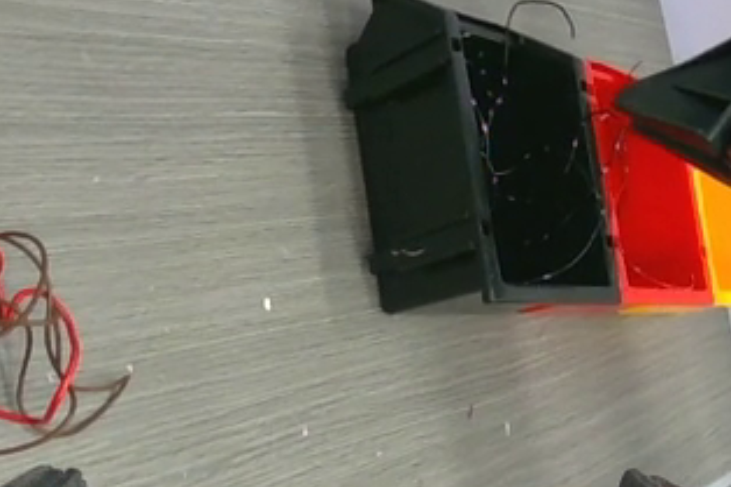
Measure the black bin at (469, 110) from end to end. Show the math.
True span ≈ 13.7 cm
Opposite edges: (457, 16), (498, 302)
Apparent span = √((498 − 457)² + (302 − 16)²) = 289 px
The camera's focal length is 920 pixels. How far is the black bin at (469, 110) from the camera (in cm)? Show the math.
Distance = focal length × true span ÷ apparent span = 920 × 13.7 ÷ 289 = 43.6 cm
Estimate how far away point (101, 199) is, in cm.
37.1
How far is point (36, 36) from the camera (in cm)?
36.0
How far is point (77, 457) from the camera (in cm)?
34.8
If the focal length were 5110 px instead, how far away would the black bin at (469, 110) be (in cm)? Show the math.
Distance = focal length × true span ÷ apparent span = 5110 × 13.7 ÷ 289 = 242.2 cm
